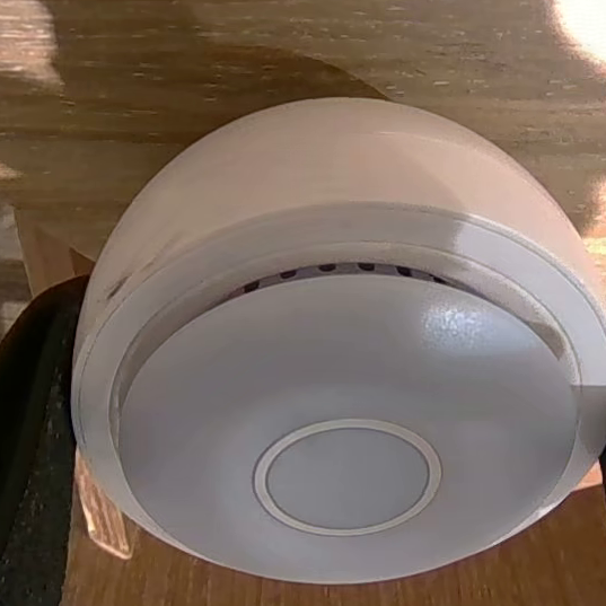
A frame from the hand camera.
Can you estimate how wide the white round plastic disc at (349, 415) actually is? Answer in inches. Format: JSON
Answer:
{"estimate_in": 2.6}
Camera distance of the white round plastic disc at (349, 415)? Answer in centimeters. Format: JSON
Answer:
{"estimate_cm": 10.3}
